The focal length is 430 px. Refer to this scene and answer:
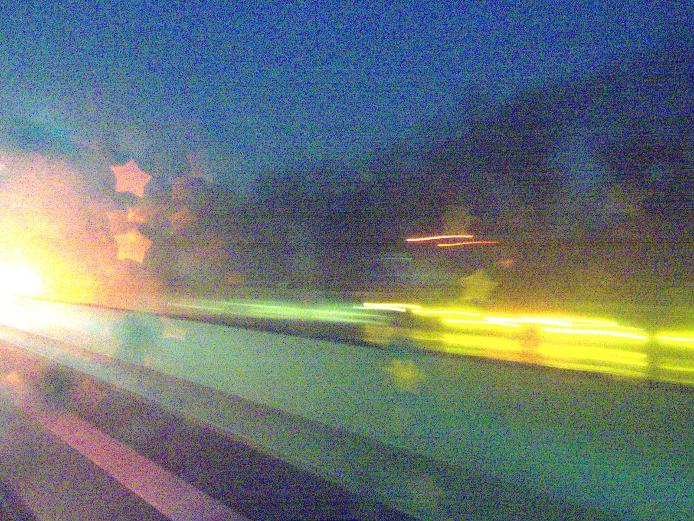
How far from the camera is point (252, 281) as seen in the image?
52.4m

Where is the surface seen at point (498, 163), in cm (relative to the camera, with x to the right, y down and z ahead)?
(503, -312, 1461)

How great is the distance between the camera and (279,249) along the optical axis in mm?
55978

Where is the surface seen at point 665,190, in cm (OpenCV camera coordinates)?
(2984, -635, 4184)

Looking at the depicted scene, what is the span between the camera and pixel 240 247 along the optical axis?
65.0 meters

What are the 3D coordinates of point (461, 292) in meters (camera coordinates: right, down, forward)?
(4.08, 1.12, 15.60)

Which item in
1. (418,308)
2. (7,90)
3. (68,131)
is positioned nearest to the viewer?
(7,90)

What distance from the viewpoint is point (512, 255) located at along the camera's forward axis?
1449cm

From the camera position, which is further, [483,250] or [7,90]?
[483,250]

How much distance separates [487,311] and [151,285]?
6162 cm

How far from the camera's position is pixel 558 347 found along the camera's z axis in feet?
43.8

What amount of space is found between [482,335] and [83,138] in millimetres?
14724

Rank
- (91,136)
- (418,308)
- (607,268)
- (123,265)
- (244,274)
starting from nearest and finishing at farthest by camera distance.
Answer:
1. (91,136)
2. (607,268)
3. (418,308)
4. (244,274)
5. (123,265)

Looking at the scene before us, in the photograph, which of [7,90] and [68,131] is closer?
[7,90]

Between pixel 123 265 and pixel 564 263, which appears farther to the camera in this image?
pixel 123 265

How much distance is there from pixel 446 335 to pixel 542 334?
331 cm

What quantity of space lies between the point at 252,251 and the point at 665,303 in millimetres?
52787

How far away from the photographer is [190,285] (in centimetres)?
5832

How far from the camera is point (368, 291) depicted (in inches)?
1568

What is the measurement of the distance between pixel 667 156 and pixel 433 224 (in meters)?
35.9

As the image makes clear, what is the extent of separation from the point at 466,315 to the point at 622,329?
14.8 feet

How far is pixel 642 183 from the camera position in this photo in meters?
45.1

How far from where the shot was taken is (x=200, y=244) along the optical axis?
71055mm
